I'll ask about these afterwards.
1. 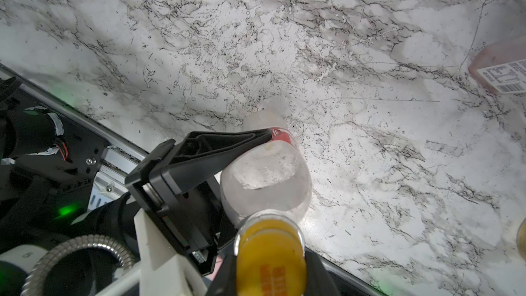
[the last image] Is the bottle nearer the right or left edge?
Right.
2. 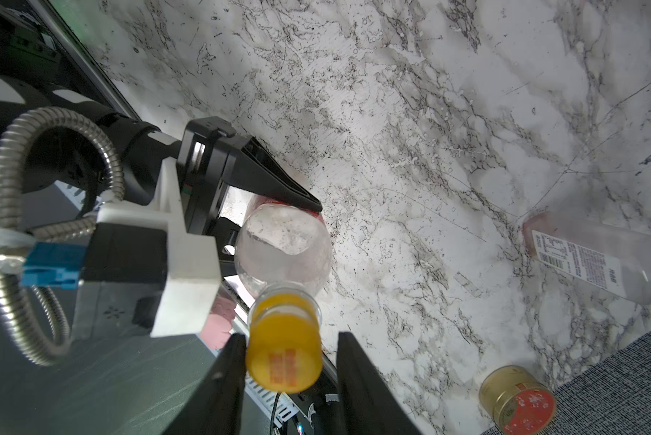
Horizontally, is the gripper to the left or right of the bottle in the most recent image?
Left.
